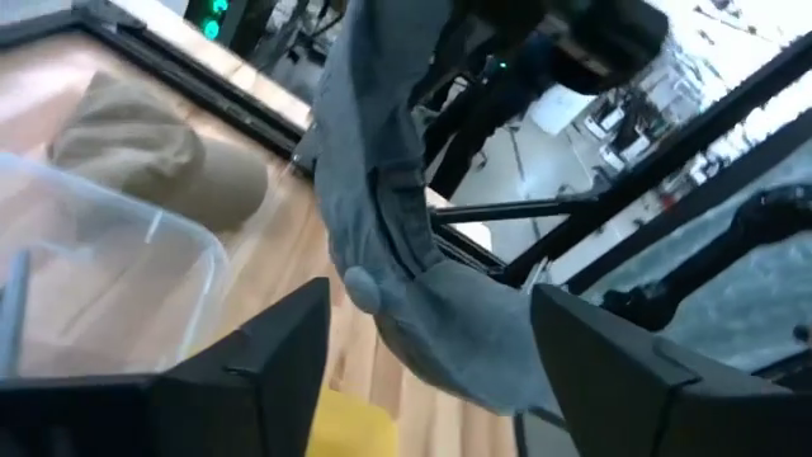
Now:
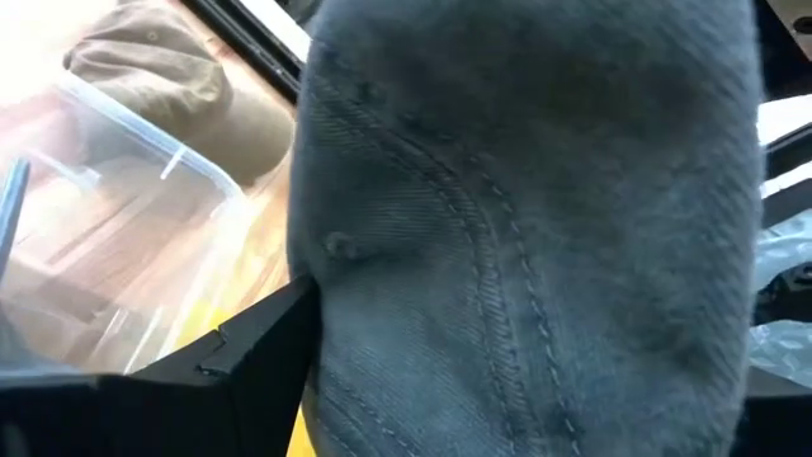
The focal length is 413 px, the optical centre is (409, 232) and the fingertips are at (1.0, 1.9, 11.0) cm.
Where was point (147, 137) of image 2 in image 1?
[129, 210]
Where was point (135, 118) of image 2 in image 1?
[115, 196]
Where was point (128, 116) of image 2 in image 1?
[109, 195]
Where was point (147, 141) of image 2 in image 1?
[129, 213]
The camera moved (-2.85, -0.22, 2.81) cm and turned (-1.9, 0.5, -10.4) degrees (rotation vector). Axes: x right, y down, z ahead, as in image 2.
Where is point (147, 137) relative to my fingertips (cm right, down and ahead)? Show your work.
In image 1: (129, 210)
Lens distortion: small, but the parallax is too slight for a reliable depth
Depth ≈ 22.7 cm
Right of the camera ≈ -14.6 cm
Down from the camera ≈ -5.3 cm
From the fingertips = (right, down, depth) - fingertips = (-14.6, -5.3, 22.7) - (1.0, 1.9, 11.0) = (-15.6, -7.2, 11.7) cm
Would closing now pinch that exact spot? no
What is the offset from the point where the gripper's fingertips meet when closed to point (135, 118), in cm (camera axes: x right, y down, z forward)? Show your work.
In image 1: (115, 196)
Lens distortion: small, but the parallax is too slight for a reliable depth
Depth ≈ 22.3 cm
Right of the camera ≈ -15.0 cm
Down from the camera ≈ -6.2 cm
From the fingertips = (right, down, depth) - fingertips = (-15.0, -6.2, 22.3) - (1.0, 1.9, 11.0) = (-16.0, -8.1, 11.3) cm
Would closing now pinch that exact spot? no
